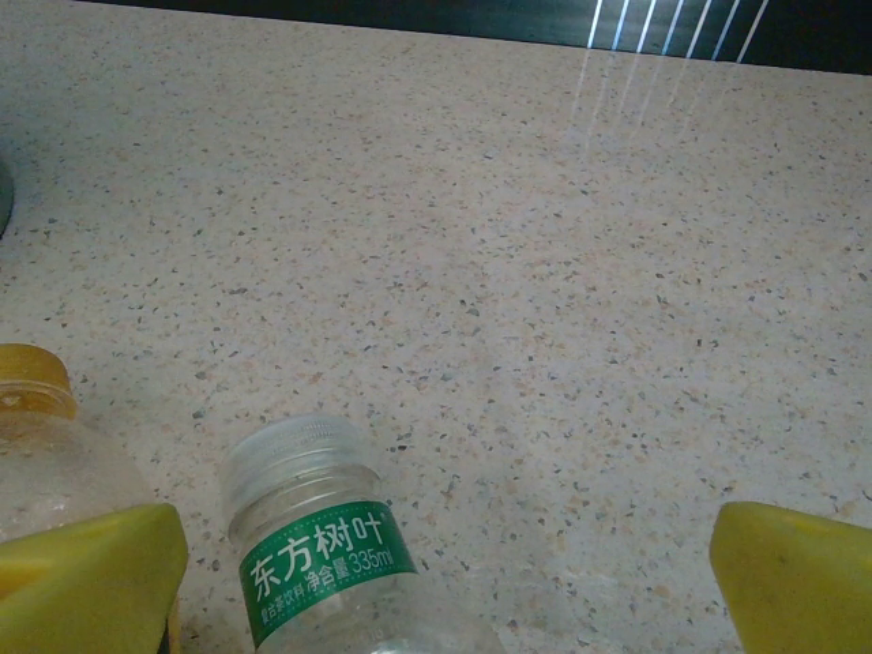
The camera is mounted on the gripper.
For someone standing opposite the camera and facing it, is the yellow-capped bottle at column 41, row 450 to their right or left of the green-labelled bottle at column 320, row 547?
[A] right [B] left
A
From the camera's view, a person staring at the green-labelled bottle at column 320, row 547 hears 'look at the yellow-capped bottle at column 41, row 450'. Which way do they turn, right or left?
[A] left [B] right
A
